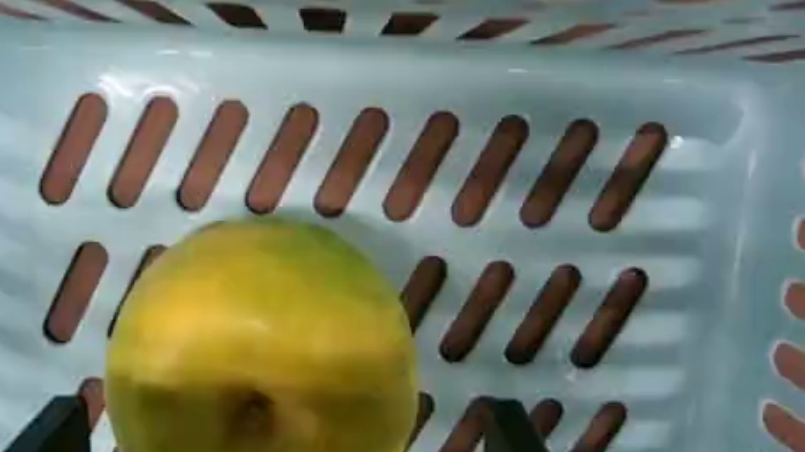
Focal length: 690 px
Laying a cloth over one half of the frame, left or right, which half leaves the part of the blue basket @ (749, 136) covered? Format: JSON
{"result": "right"}
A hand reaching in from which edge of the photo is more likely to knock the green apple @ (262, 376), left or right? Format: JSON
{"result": "left"}
